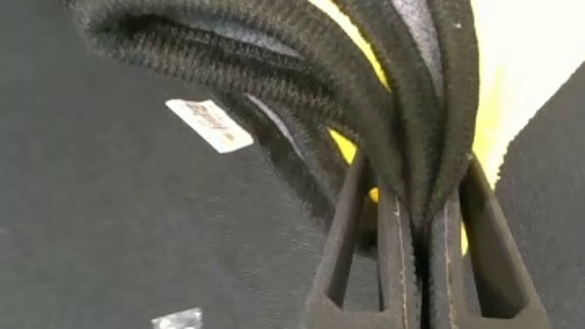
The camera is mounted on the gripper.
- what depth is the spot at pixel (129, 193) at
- Looks like 0.234 m.
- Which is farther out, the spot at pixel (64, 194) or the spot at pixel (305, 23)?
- I'd go with the spot at pixel (64, 194).
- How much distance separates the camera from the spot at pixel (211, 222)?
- The spot at pixel (211, 222) sits about 0.237 m away.
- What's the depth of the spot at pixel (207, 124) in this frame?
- The camera is 0.236 m from the spot at pixel (207, 124).
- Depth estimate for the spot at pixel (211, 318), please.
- 0.238 m or so.
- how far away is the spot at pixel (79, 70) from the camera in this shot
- Somewhere near 0.231 m.
